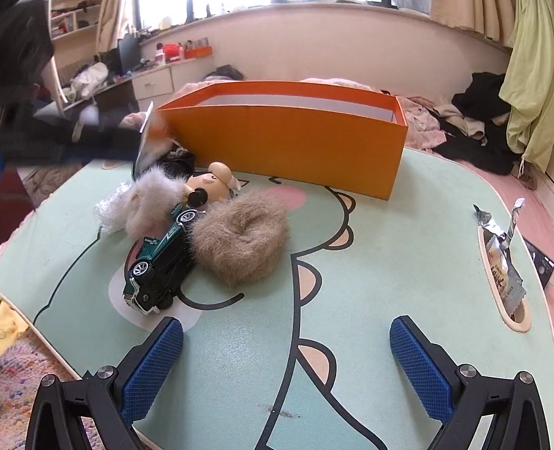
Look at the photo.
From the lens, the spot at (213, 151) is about 8.7 inches away.
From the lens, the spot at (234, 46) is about 49.0 inches away.
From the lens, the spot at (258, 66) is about 51.1 inches away.
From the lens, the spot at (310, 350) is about 4.1 inches away.
